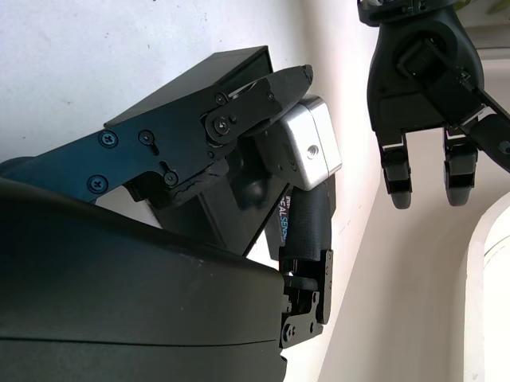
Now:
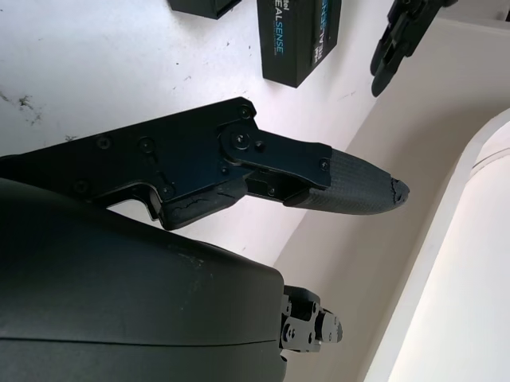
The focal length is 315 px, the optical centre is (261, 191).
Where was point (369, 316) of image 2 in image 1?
out of view
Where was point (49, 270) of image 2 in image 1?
on the gripper
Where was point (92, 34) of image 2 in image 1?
hidden
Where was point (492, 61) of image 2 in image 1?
hidden
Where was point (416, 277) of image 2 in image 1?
out of view
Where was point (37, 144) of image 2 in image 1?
out of view
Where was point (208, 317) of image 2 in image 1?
on the gripper
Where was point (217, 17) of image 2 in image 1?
hidden
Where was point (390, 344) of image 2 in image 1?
out of view
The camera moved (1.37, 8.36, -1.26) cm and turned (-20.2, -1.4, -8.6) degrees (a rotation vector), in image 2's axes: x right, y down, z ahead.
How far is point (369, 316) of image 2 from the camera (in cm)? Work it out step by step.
Match in image 1: out of view, so can't triangulate
Estimated depth ≈ 67.6 cm
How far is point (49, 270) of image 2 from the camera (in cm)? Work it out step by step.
Match in image 1: it moves with the camera, so can't triangulate
Estimated depth ≈ 5.0 cm
